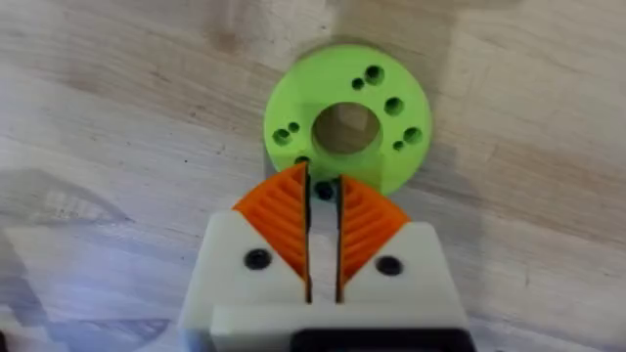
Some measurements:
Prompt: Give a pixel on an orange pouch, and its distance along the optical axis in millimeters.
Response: This photo doesn't show any orange pouch.

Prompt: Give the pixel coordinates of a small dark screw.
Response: column 325, row 192

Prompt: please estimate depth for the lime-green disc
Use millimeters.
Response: Around 207 millimetres.

